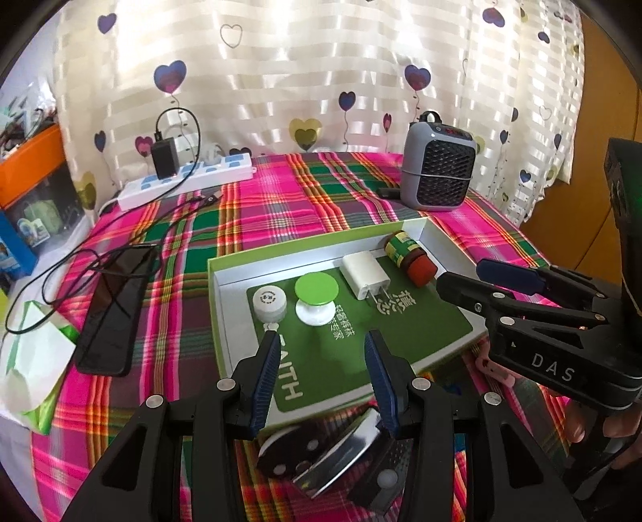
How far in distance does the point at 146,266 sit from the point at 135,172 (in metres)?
0.33

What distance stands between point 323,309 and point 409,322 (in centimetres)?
7.7

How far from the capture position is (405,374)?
81 mm

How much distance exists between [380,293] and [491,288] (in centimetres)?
12.1

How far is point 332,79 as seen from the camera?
371 mm

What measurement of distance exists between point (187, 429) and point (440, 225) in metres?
0.35

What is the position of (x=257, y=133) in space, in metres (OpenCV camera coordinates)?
(-0.125, -0.277, 0.425)

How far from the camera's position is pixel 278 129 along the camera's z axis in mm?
431

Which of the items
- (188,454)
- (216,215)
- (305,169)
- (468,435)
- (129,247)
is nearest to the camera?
(468,435)

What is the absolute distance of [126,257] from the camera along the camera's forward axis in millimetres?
229

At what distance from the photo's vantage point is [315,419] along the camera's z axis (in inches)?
4.86

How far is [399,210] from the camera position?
329 millimetres

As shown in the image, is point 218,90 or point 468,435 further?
point 218,90

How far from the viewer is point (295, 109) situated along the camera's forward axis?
16.00 inches

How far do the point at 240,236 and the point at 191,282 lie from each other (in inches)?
3.18

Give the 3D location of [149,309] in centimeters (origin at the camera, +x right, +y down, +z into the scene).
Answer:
(-16.6, 3.6, 19.8)

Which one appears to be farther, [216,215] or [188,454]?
[216,215]

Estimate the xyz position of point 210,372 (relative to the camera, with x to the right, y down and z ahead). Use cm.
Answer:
(-8.3, 7.5, 16.3)

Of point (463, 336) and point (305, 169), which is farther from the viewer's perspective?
point (305, 169)

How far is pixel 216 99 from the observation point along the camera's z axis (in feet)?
1.12

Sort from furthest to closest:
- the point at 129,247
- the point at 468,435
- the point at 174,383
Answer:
the point at 129,247
the point at 174,383
the point at 468,435

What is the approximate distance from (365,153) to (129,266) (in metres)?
0.50

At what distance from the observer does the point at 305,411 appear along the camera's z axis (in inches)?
5.85
